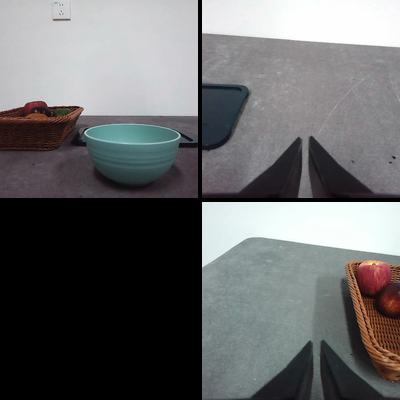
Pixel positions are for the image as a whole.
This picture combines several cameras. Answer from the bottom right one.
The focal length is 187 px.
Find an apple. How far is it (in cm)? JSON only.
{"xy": [373, 277], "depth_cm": 36.1}
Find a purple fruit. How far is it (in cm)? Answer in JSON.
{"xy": [396, 299], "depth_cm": 31.7}
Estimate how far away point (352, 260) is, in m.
0.62
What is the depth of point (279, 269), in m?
0.49
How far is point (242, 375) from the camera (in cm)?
22.5
